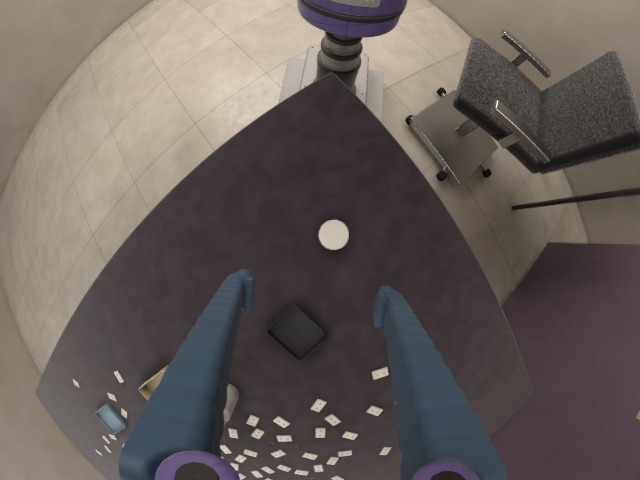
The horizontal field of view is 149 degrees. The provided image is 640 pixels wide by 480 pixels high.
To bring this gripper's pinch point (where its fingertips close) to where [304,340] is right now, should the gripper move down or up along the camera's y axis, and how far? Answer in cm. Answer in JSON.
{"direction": "down", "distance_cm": 11.7}

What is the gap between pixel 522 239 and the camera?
123.5 centimetres

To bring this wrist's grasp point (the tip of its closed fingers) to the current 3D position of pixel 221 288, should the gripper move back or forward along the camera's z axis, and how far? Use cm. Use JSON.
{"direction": "back", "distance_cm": 8.7}

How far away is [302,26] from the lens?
3.796ft

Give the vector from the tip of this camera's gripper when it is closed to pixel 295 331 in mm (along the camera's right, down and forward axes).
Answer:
(-39, 99, 138)

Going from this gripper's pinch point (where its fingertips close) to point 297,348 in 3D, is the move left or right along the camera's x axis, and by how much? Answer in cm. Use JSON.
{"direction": "left", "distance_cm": 3.6}

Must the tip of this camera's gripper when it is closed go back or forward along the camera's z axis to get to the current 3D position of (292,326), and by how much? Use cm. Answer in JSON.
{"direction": "forward", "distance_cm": 13.7}

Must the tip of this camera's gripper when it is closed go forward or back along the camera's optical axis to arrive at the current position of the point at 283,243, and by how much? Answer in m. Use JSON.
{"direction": "forward", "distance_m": 0.138}

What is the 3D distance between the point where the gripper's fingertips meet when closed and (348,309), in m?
0.167

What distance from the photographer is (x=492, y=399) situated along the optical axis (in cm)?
46.1

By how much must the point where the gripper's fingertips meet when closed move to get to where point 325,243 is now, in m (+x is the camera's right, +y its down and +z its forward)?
(0.016, -0.065, 0.127)

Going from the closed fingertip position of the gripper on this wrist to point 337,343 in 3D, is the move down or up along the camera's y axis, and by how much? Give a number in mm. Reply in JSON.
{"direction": "down", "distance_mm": 127}

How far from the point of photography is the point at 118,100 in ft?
3.622

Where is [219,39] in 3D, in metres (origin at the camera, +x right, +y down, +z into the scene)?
(-0.661, -1.320, 1.134)

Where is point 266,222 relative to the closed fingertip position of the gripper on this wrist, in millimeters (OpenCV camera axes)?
(-89, -103, 136)

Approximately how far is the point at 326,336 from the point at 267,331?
10.9cm

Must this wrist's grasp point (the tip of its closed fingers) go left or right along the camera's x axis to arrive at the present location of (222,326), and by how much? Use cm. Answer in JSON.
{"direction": "left", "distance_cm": 4.8}

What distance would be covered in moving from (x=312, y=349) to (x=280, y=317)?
0.282 ft

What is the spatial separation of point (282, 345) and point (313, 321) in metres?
0.077

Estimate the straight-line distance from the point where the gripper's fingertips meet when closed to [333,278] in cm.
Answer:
14.6
